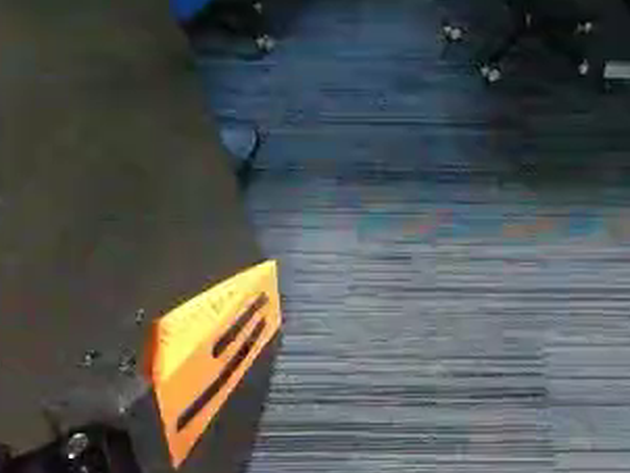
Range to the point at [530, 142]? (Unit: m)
Looks like 1.464 meters.
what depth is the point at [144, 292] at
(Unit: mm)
I'd estimate 678 millimeters.
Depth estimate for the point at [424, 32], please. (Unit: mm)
2041 millimeters from the camera.
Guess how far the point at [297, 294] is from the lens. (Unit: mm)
That's 1266 millimeters.
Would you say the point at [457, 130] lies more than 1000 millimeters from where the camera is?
Yes
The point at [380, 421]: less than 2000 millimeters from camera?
Yes
